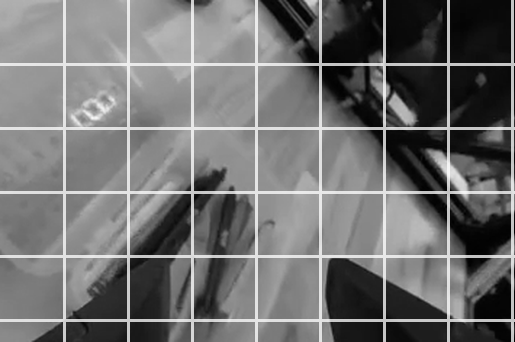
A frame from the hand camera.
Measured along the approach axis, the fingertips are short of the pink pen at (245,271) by 9.4 in.
